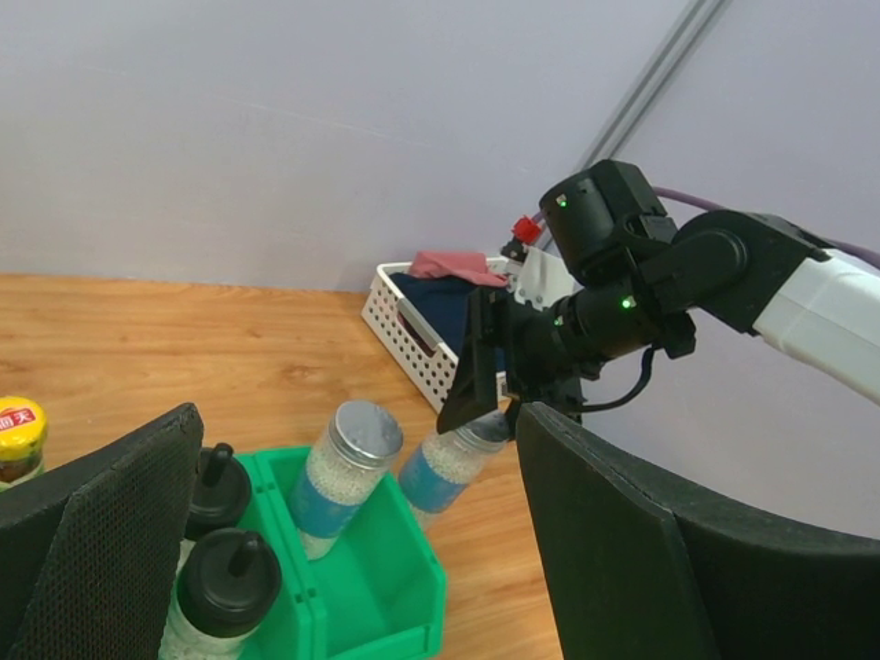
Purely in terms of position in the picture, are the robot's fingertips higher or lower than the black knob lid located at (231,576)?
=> higher
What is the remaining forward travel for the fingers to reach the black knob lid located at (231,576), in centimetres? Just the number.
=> 3.6
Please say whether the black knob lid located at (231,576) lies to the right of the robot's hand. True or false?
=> false
